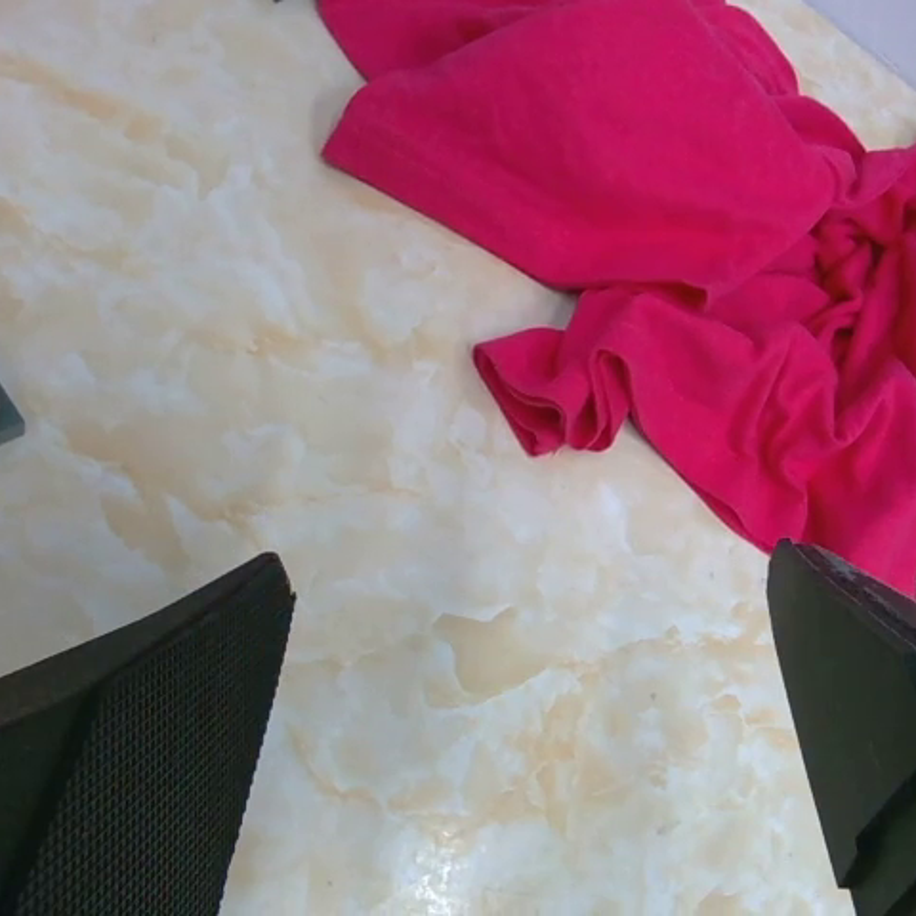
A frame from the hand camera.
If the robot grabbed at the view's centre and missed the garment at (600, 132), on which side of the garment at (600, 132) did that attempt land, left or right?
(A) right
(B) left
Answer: B
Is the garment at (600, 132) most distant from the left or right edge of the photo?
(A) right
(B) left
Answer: B
